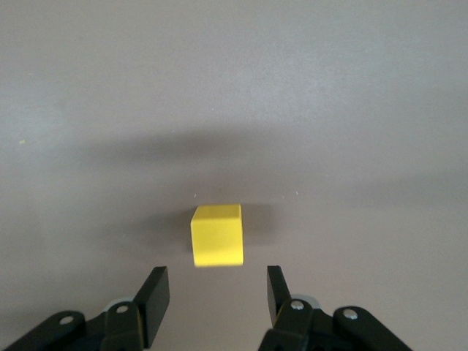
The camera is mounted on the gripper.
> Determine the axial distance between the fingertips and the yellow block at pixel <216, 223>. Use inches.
4.4
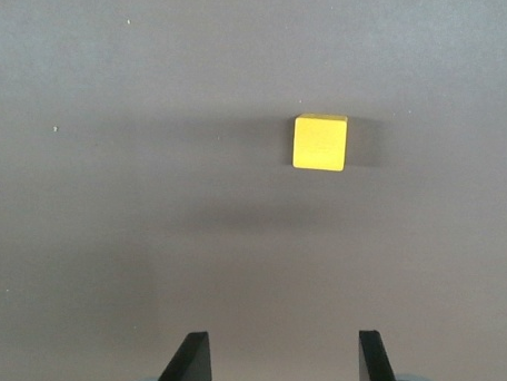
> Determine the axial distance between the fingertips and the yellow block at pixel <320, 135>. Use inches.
10.5
